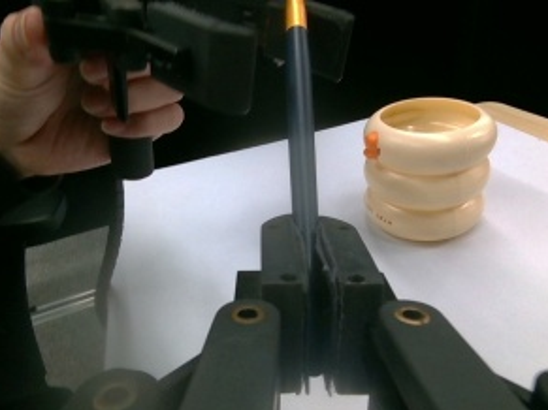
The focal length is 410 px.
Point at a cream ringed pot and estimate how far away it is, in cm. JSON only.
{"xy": [428, 134], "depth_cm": 30.0}
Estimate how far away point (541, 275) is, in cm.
29.9
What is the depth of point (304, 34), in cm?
12.2
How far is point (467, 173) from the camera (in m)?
0.315
